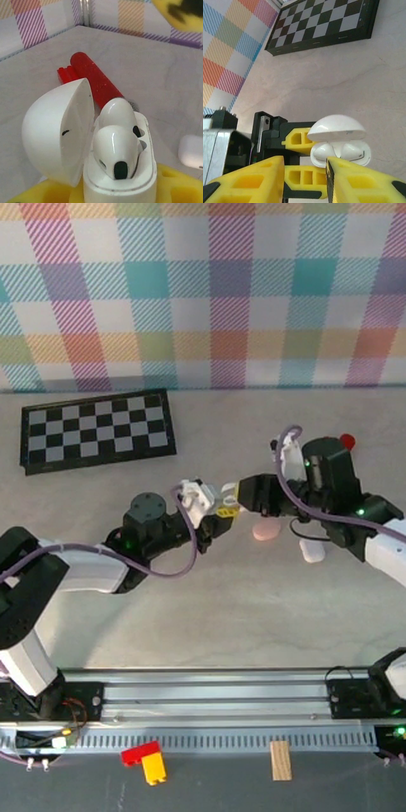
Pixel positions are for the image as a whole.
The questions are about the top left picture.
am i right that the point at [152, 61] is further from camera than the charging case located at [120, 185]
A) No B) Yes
B
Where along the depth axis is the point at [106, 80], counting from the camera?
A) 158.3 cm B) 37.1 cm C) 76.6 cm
B
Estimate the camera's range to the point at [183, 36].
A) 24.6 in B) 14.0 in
A
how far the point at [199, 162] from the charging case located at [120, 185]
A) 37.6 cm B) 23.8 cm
B
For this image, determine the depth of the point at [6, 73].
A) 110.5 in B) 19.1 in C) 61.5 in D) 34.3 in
B
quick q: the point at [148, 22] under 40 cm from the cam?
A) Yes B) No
B
